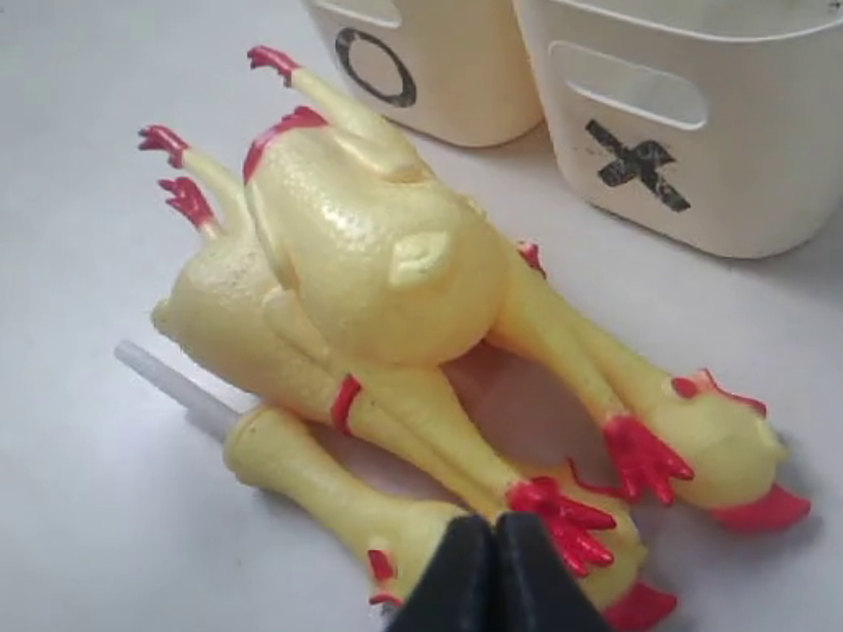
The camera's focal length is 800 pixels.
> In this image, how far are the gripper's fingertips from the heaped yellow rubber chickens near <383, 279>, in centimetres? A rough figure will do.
I estimate 18 centimetres.
